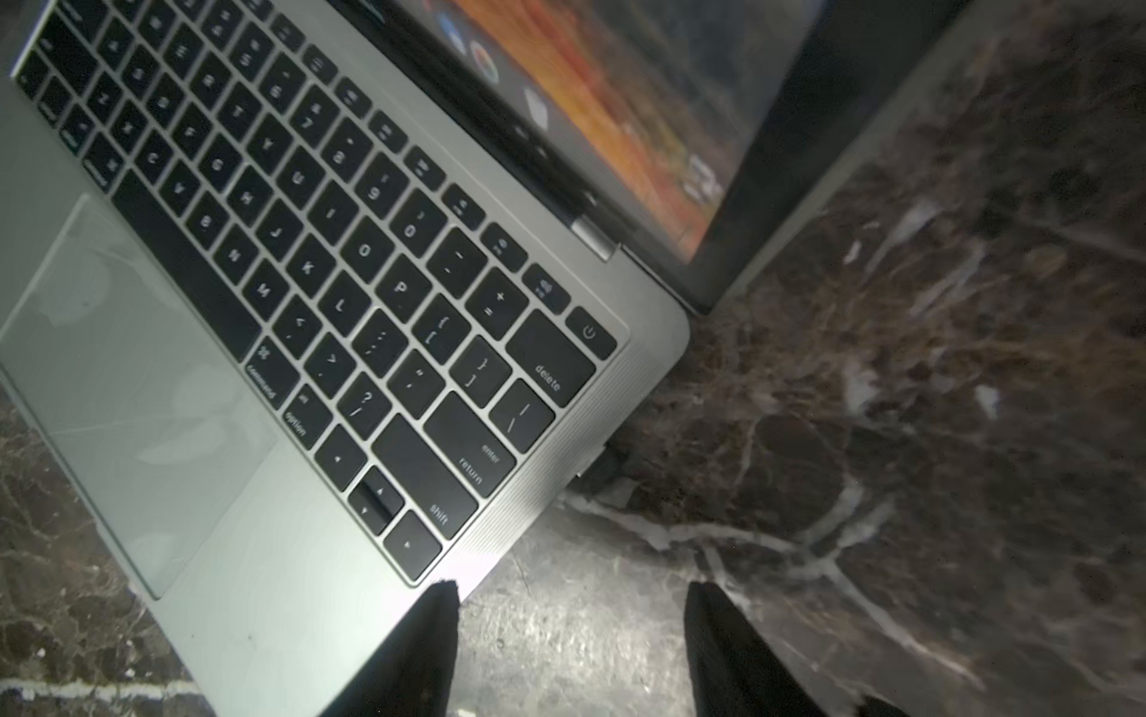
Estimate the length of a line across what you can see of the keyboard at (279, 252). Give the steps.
Actual span ≈ 10.6 cm
Edges: (203, 322), (408, 136)
Span in pixels = √((408 − 203)² + (322 − 136)²) = 277 px
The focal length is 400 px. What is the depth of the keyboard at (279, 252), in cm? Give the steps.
Distance = focal length × actual span ÷ span in pixels = 400 × 10.6 ÷ 277 = 15.3 cm
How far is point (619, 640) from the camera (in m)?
0.126
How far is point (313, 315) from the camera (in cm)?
14.5
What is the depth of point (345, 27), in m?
0.145
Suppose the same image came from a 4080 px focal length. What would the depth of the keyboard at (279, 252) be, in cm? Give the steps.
Distance = focal length × actual span ÷ span in pixels = 4080 × 10.6 ÷ 277 = 156.1 cm
